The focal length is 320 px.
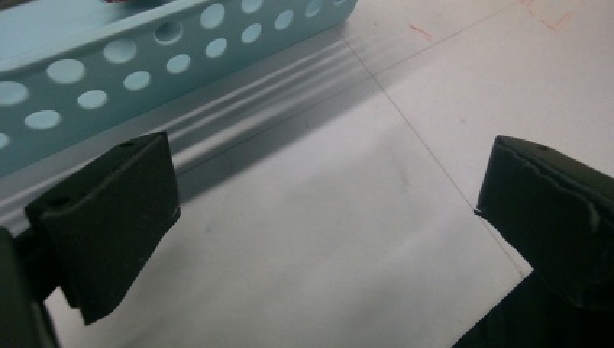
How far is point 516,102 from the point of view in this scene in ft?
0.514

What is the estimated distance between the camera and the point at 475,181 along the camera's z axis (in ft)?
0.455

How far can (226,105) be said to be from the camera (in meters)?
0.132

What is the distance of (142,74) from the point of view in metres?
0.103

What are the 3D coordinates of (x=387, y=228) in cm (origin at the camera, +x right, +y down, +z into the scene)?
(3.2, 2.2, 12.6)

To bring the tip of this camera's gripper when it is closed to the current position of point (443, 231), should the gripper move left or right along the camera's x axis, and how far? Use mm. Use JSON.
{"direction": "right", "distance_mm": 52}

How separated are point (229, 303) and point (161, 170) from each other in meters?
0.056

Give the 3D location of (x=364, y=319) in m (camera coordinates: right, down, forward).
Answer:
(0.021, 0.053, 0.113)

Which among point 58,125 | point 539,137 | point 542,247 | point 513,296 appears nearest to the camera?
point 542,247

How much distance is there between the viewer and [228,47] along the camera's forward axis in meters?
0.117

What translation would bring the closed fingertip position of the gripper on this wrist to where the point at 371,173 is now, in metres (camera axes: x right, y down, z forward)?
(0.022, 0.004, 0.025)

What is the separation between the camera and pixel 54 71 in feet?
0.268

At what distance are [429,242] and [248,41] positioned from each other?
0.352 feet

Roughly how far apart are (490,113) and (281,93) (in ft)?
0.333

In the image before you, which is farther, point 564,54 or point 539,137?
point 564,54

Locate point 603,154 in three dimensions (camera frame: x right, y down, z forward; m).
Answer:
(0.146, -0.010, 0.154)

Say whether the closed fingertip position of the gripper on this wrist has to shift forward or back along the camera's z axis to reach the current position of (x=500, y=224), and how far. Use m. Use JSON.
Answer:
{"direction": "back", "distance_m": 0.025}

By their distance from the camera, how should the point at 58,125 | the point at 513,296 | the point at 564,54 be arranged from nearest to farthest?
the point at 58,125, the point at 513,296, the point at 564,54

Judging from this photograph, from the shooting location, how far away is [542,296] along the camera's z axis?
12.4cm

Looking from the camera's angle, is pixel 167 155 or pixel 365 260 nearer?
pixel 167 155

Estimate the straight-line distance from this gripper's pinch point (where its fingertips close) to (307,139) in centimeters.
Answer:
2.8

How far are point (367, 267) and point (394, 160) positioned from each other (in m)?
0.047

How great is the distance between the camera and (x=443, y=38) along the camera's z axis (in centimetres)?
16.3

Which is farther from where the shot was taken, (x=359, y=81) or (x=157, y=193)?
(x=359, y=81)

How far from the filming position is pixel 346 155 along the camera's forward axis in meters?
0.133

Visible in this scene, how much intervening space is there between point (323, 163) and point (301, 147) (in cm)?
1.1

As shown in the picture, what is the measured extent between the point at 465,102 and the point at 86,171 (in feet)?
0.507
